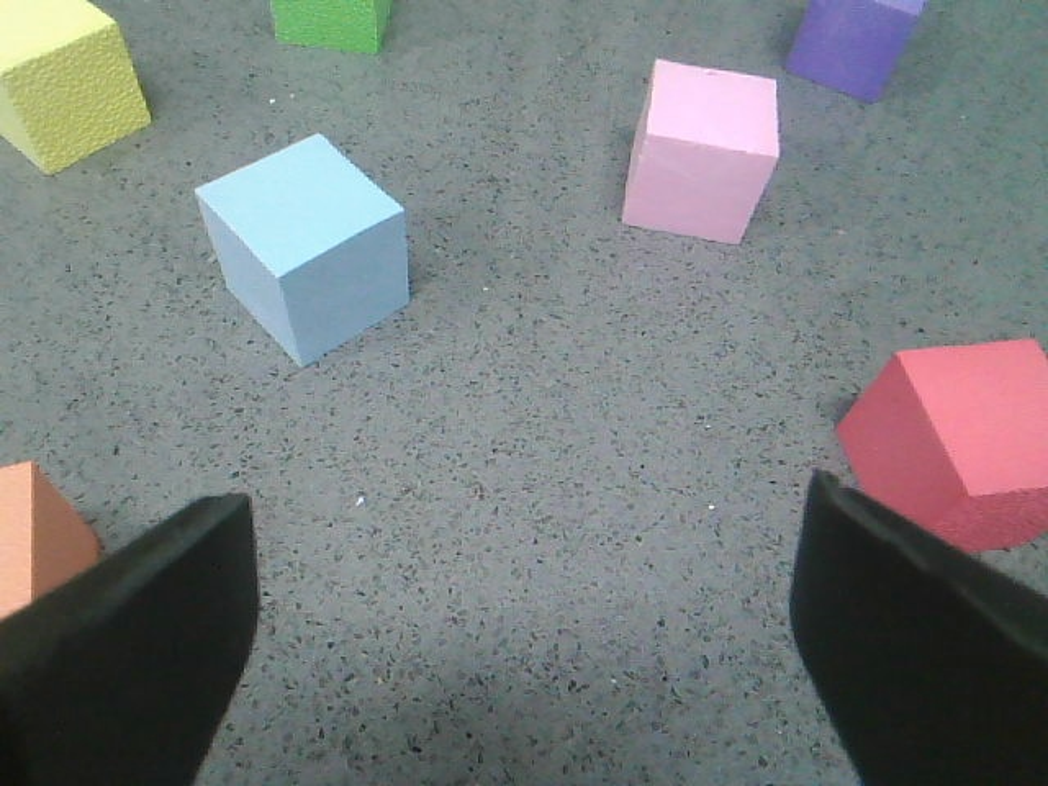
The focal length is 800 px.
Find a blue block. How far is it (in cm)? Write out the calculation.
Position in the image: (305, 248)
Edges: (273, 154), (355, 336)
Size in the image = sqrt((355 - 273)^2 + (336 - 154)^2) = 200 px
Physical size: about 8.4 cm
Distance = focal length * physical size / size in the image = 800 * 8.4 / 200 = 33.6 cm
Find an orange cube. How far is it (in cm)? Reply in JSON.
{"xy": [35, 537], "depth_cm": 24.0}
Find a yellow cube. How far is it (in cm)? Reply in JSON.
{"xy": [63, 81], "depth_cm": 38.1}
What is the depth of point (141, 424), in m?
0.328
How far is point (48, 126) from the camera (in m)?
0.389
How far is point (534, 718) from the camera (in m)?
0.277
